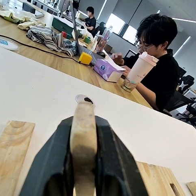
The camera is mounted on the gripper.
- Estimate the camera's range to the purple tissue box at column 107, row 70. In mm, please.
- Approx. 618 millimetres.
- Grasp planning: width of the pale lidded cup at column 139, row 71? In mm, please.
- Approx. 73 millimetres.
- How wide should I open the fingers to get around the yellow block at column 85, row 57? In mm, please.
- Approx. 65 millimetres.
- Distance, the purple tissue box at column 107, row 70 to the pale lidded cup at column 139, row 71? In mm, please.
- Approx. 148 millimetres.
